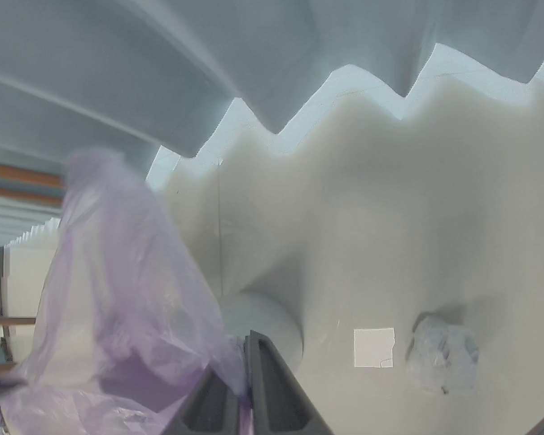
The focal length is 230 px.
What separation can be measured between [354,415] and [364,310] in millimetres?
184

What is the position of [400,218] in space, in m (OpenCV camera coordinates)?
(0.194, 0.001, 0.330)

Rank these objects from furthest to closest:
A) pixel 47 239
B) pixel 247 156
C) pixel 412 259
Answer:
1. pixel 47 239
2. pixel 247 156
3. pixel 412 259

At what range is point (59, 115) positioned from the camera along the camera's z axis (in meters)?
0.300

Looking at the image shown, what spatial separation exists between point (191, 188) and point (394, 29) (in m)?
0.473

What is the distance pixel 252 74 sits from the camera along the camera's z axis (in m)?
0.266

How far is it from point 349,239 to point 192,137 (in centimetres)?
34.2

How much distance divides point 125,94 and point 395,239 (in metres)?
0.456

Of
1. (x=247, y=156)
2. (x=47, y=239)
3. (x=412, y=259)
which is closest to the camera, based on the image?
(x=412, y=259)

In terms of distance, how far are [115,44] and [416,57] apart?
0.397 metres

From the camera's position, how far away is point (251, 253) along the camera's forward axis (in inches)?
16.68

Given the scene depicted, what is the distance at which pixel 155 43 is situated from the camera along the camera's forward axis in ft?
0.868

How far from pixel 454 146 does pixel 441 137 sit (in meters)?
0.026

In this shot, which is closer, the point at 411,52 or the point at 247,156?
the point at 411,52

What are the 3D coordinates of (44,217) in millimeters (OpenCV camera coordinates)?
(-965, -5, 717)

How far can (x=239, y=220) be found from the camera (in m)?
0.445

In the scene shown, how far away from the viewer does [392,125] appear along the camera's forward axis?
1.158ft

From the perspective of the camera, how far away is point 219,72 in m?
0.244

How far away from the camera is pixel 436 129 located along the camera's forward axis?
0.323m

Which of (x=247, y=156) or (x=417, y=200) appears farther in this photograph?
(x=247, y=156)

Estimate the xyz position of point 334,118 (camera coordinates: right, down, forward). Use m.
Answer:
(0.114, -0.177, 0.397)

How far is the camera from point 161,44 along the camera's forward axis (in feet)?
0.892
